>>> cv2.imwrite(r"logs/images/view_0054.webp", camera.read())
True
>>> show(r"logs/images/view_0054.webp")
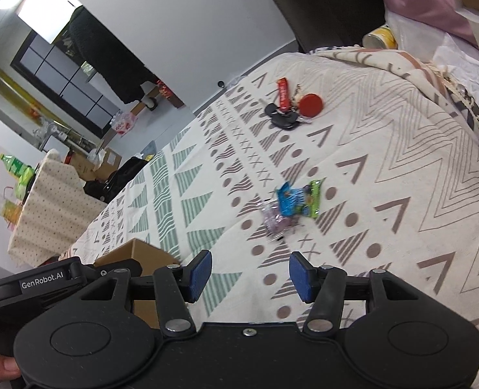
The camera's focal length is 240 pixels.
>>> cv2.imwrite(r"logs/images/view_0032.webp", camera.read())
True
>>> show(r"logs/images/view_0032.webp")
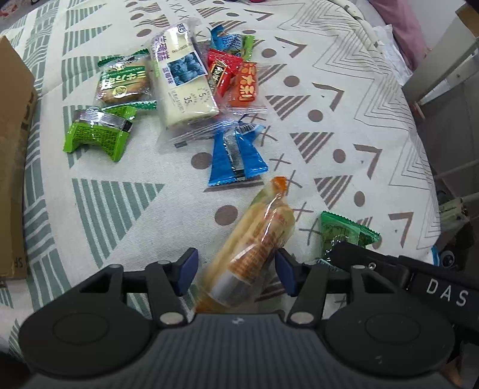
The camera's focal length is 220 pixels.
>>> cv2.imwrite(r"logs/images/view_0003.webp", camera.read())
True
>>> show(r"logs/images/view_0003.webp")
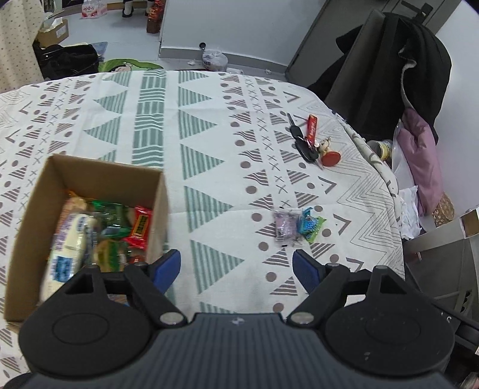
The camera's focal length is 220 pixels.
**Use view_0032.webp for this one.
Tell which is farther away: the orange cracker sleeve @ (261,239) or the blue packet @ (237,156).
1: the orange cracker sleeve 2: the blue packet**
2: the blue packet

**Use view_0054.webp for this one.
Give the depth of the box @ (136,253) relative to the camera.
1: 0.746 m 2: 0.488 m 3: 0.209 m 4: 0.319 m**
4: 0.319 m

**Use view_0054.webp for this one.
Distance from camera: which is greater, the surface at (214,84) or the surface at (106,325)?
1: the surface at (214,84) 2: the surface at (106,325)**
1: the surface at (214,84)

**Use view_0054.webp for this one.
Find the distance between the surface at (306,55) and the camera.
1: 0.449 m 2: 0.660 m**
1: 0.449 m

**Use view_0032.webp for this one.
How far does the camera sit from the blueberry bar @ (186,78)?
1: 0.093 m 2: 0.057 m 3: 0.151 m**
3: 0.151 m

